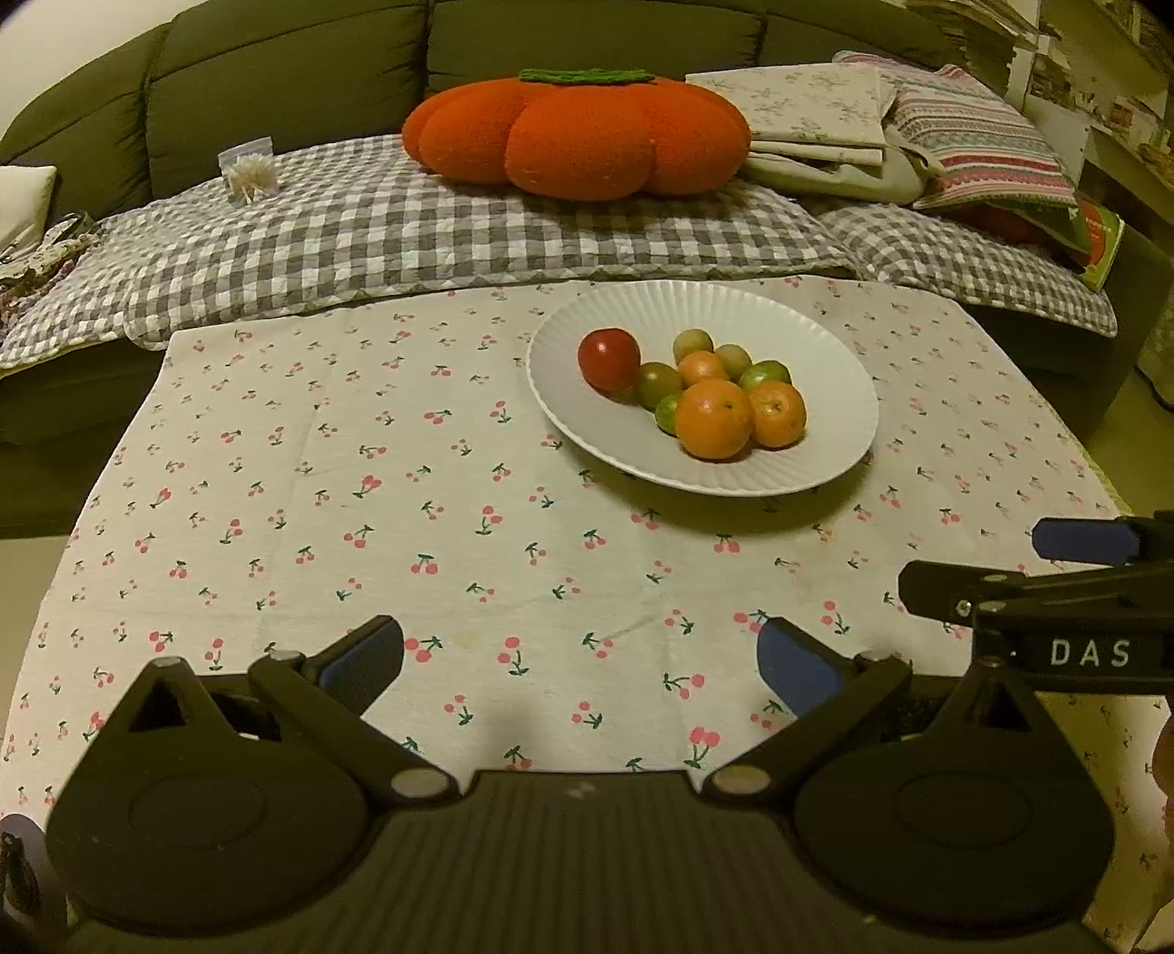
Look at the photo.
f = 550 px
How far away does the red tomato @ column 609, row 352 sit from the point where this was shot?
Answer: Approx. 30 centimeters.
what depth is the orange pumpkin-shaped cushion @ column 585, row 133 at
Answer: Approx. 39 centimeters.
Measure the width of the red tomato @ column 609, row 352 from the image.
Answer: Approx. 4 centimeters.
